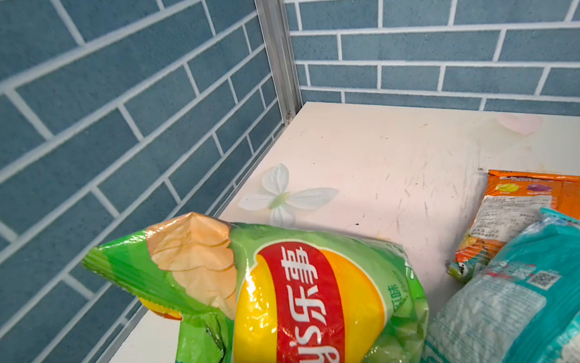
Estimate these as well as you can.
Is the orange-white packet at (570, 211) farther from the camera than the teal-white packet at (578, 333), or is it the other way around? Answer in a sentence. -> The orange-white packet is the more distant one.
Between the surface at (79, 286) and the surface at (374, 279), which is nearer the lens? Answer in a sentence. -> It looks like the surface at (374, 279) is nearer.
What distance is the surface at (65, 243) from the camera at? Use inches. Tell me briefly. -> Roughly 10.0 inches from the viewpoint.
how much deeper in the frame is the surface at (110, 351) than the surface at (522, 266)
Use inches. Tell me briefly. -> 5.4 inches farther.
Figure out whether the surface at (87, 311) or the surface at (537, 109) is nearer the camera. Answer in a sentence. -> The surface at (87, 311) is nearer the lens.
